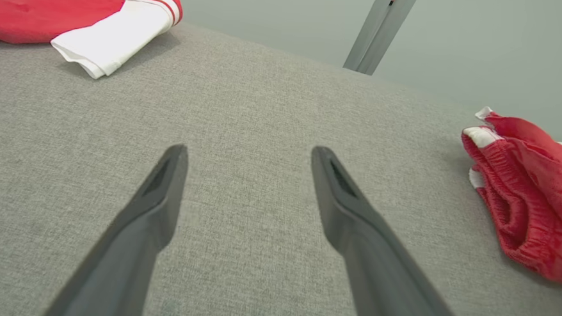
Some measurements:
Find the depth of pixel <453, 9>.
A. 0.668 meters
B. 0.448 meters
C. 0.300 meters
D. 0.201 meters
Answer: A
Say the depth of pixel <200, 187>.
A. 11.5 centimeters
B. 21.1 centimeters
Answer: B
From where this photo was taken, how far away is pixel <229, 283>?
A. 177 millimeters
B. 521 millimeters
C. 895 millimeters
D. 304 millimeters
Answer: A
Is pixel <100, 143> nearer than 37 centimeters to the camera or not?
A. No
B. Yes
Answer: B
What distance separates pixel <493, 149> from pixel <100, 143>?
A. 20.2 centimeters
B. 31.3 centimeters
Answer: B
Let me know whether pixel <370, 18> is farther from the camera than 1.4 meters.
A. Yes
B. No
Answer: B
